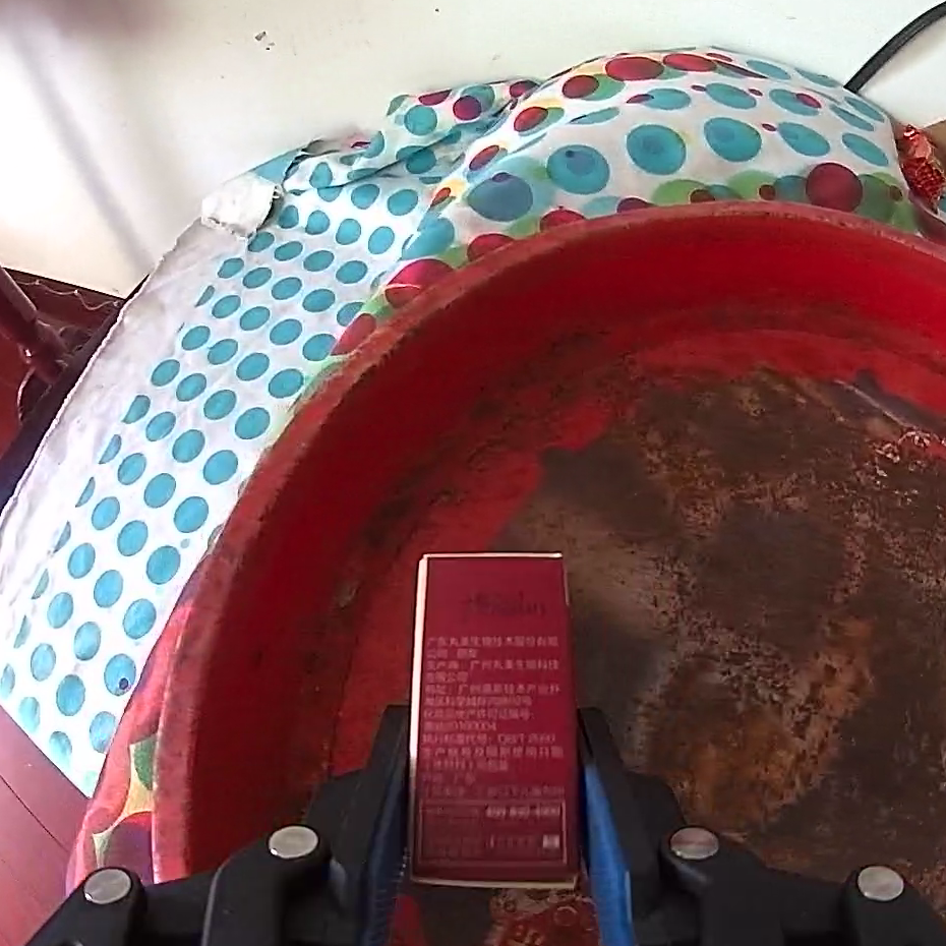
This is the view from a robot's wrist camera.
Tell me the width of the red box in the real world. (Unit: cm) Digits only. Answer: 3.0
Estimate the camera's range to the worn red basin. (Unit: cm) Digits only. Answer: 15.1
